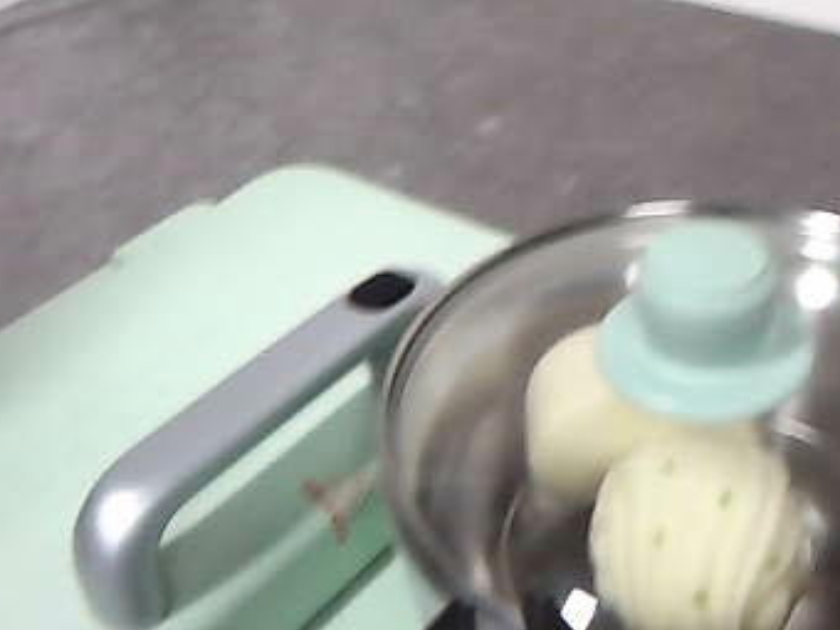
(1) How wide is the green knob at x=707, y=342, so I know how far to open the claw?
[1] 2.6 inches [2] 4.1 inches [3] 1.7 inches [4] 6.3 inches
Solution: [3]
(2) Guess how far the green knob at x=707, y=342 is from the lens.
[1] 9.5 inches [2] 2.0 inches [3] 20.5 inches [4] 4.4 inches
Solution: [1]
